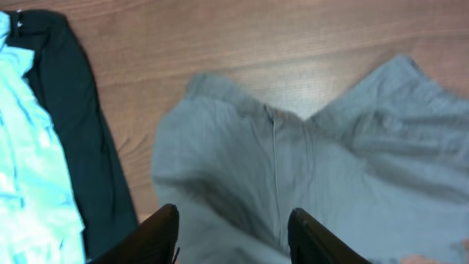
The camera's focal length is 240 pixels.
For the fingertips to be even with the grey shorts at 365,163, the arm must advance 14.7 centimetres.
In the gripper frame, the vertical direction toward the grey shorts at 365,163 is down.
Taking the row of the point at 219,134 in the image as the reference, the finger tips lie below it.
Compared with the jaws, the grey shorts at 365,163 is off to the right.
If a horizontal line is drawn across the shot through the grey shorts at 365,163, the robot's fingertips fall below it.
